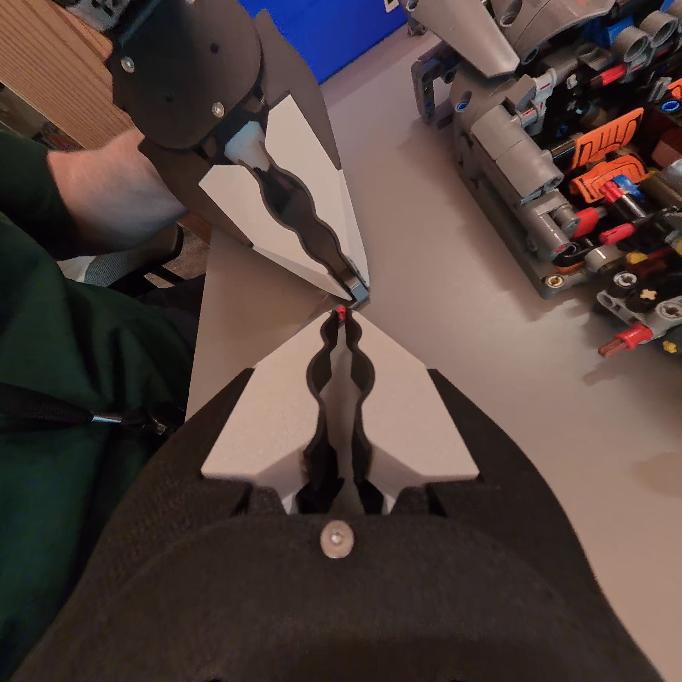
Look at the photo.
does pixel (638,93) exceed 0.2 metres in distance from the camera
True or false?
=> False
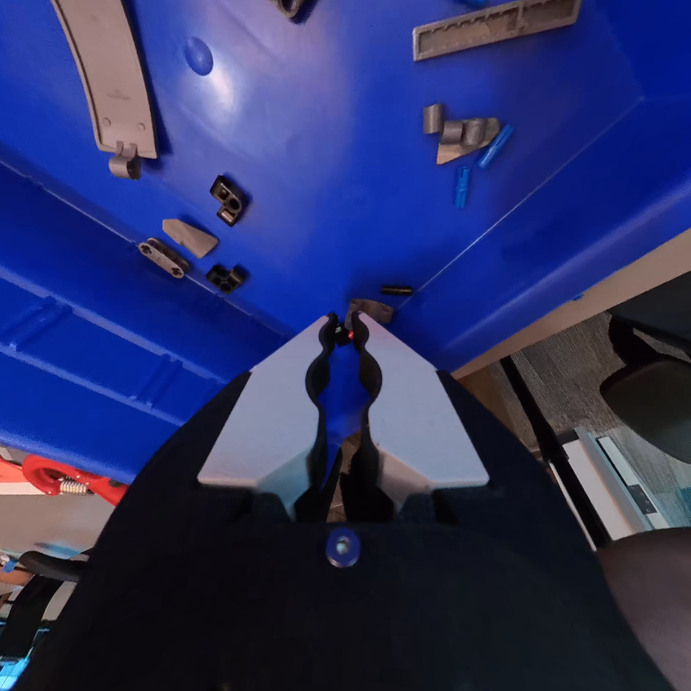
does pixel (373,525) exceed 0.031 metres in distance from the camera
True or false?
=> True
